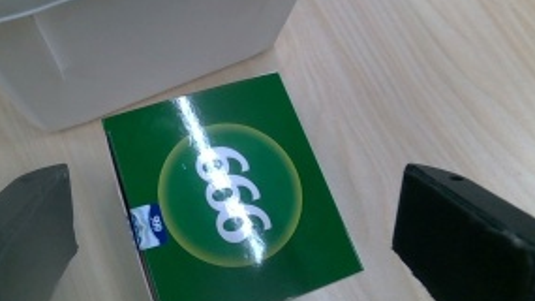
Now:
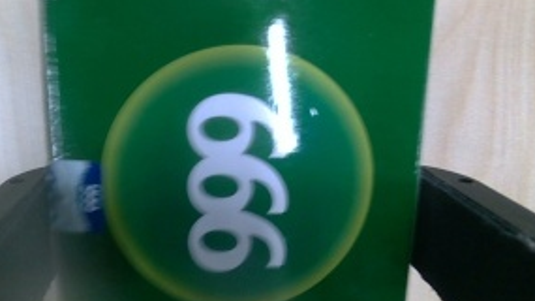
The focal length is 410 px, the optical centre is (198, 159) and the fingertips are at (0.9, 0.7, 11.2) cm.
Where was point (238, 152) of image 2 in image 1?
[225, 174]
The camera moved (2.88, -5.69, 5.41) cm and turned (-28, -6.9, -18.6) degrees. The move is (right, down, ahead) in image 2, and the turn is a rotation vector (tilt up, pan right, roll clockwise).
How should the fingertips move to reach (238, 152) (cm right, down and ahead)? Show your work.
Same point in image 1: (225, 174)
Lens distortion: small
Without the rotation = (225, 174) rotated by (28, 6.9, 18.6) degrees = (309, -20)
Parallax in y = -20 - 152 = -172 px
Pixels from centre = -20 - 159 = -179 px
Depth = (focal length * move down - pixels from centre * move ahead) / parallax = (410 * (-5.69) - (-179) * 5.41) / (-172) = (-2332.9 - (-968.39)) / (-172) = -1364.51 / (-172) = 7.9 cm
Right of the camera = (x - centre x) * depth / focal length = (238 - 198) * 7.9 / 410 = 0.8 cm
Down from the camera = (y - centre y) * depth / focal length = (152 - 159) * 7.9 / 410 = -0.1 cm
From the fingertips = (right, down, depth) - fingertips = (0.8, -0.1, 7.9) - (0.9, 0.7, 11.2) = (-0.1, -0.8, -3.3) cm
Is that point where the fingertips would close? maybe
